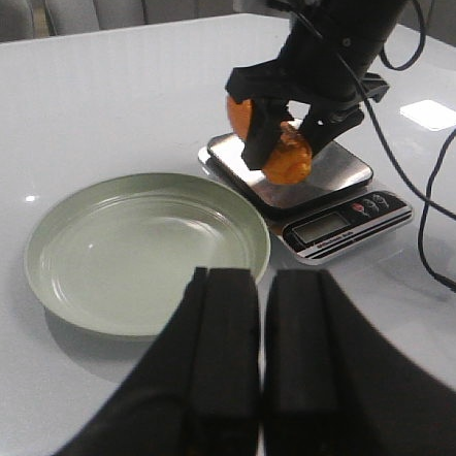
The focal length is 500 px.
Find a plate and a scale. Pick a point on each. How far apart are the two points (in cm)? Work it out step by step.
Plate: at (114, 255), depth ≈ 43.3 cm
Scale: at (322, 216), depth ≈ 47.6 cm
Offset across the image ≈ 18.6 cm
Depth offset = 47.6 - 43.3 = 4.3 cm
Total distance = √(offset across the image² + depth offset²) = √(18.6² + 4.3²) = 19.1 cm
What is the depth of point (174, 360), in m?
0.079
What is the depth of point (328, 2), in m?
0.356
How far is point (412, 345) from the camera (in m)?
0.397
